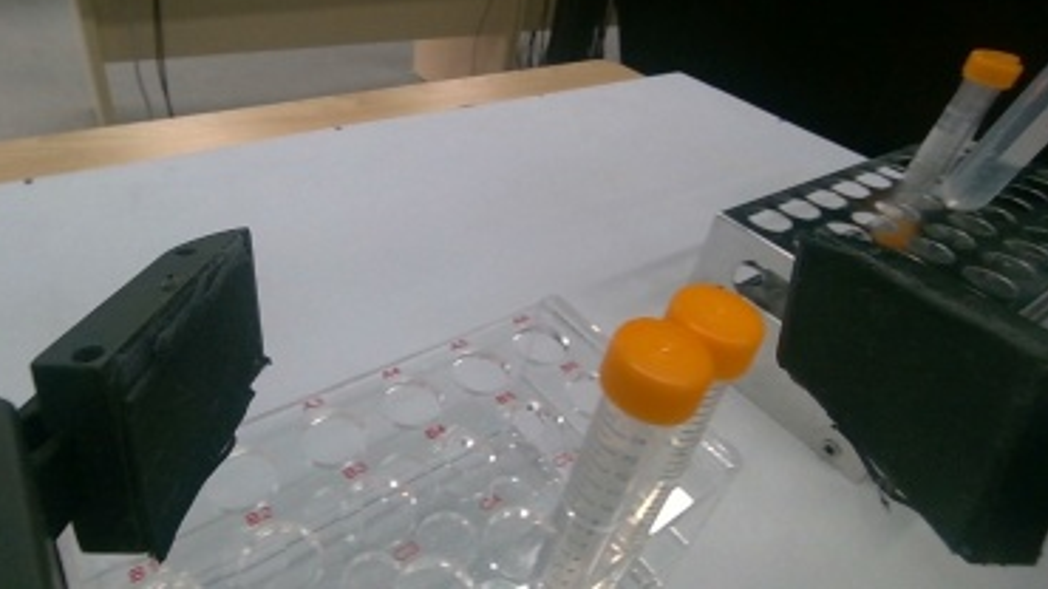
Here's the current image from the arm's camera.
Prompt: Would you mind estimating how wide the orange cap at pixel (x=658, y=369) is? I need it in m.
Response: 0.019 metres

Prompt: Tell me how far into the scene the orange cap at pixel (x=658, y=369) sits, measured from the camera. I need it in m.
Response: 0.119 metres

